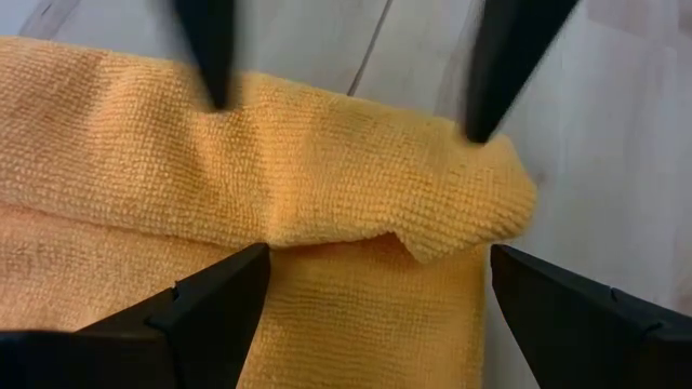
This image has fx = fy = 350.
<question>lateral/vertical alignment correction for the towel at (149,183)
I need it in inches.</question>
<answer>To center the towel at (149,183) on the tool axis, the gripper moves 2.7 in to the left and 1.0 in up.</answer>
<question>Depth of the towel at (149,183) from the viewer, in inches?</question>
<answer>The towel at (149,183) is at a depth of 4.0 in.</answer>
